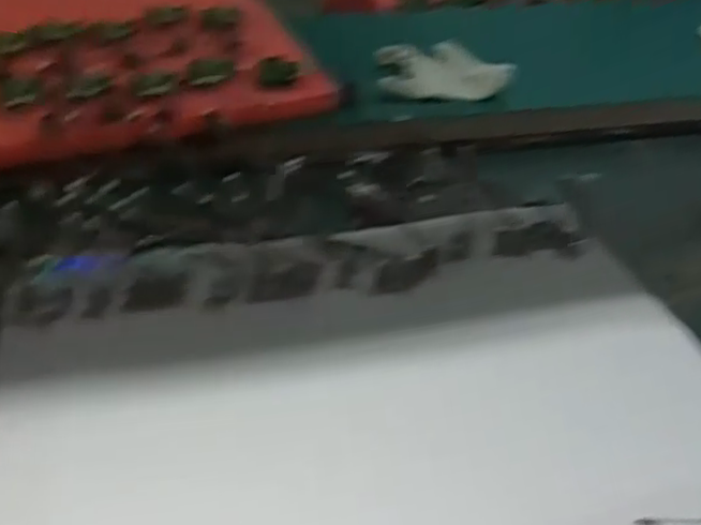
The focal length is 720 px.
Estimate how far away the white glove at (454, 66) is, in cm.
86.0
